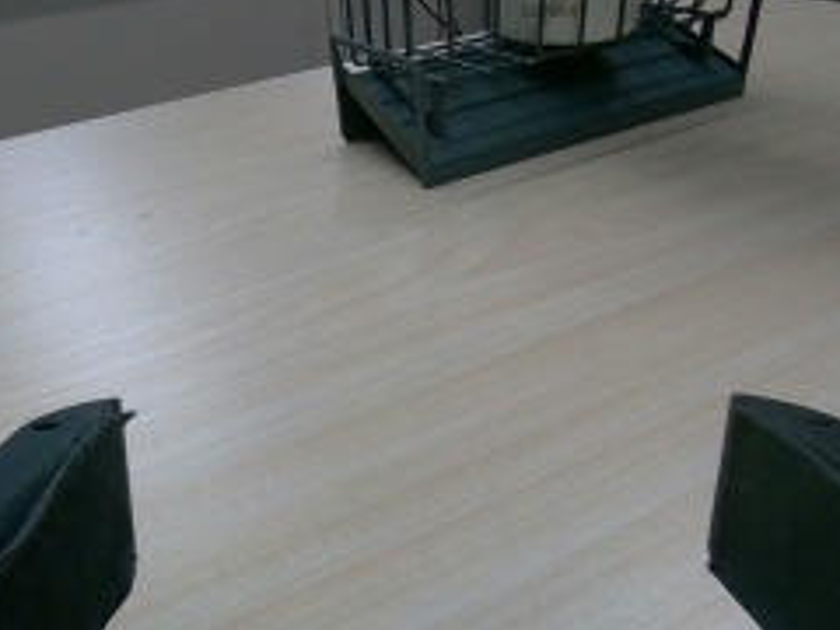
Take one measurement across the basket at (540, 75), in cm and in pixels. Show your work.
Real span: about 24.9 cm
Edges: (334, 75), (747, 75)
Span in the image = 747 - 334 = 413 px
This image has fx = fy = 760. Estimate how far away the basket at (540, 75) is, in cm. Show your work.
Distance = focal length * real span / span in the image = 760 * 24.9 / 413 = 45.8 cm
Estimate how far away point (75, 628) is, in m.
0.082
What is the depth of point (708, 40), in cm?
45.9
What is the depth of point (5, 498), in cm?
7.2
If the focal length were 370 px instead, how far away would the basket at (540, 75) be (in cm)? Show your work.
Distance = focal length * real span / span in the image = 370 * 24.9 / 413 = 22.3 cm
